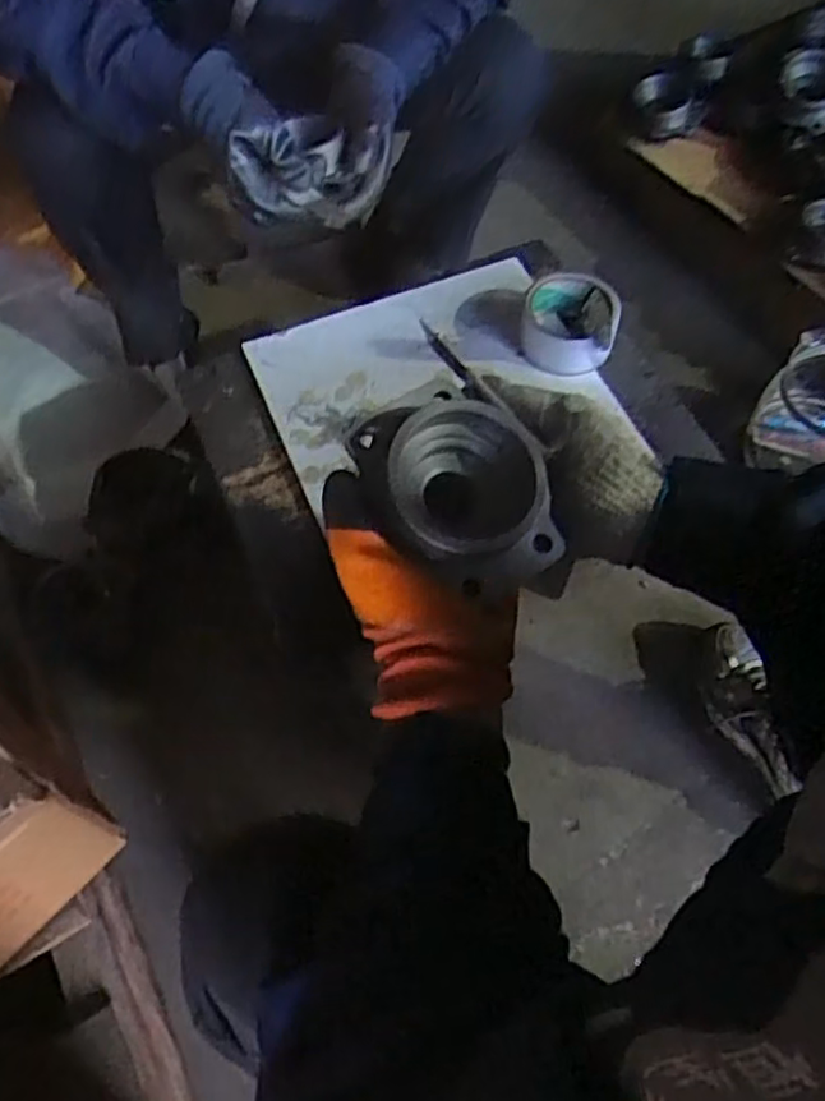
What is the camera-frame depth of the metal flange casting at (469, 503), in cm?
45.7
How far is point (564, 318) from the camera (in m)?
0.809
